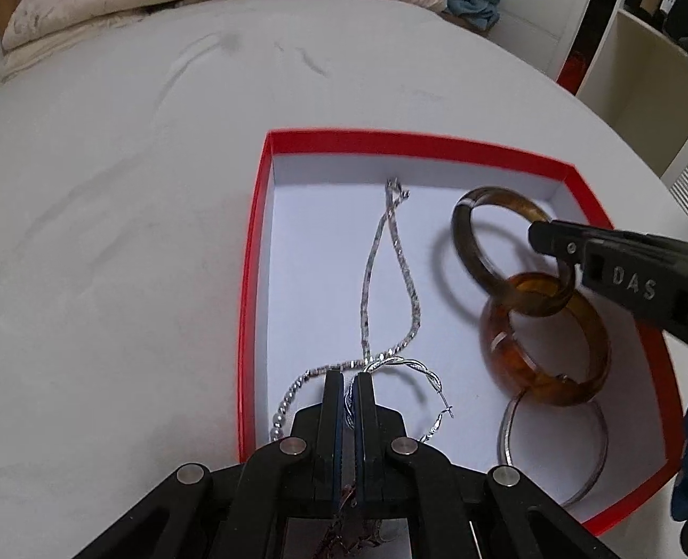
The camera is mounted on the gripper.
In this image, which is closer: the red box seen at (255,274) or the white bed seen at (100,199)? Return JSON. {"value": "red box"}
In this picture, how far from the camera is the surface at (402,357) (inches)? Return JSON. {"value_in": 5.3}
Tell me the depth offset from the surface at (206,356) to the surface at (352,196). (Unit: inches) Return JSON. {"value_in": 2.1}
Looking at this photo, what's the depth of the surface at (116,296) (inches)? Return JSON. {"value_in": 5.4}
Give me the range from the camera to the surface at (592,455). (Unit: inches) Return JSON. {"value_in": 4.4}
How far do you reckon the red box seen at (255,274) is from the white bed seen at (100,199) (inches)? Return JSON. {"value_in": 5.9}
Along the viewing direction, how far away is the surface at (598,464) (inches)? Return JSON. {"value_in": 4.2}
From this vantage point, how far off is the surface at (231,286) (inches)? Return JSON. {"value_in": 5.8}
